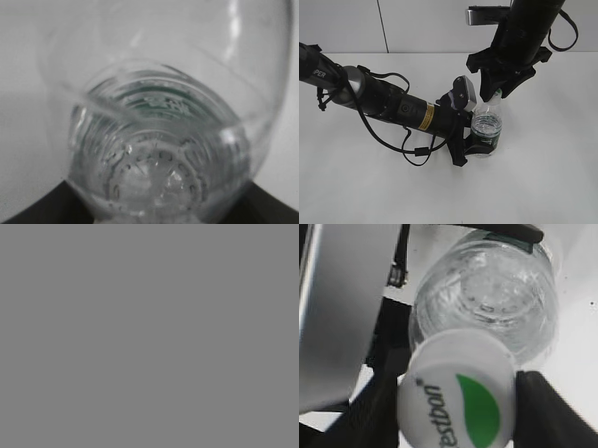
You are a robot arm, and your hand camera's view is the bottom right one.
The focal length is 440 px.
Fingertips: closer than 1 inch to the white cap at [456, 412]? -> Yep
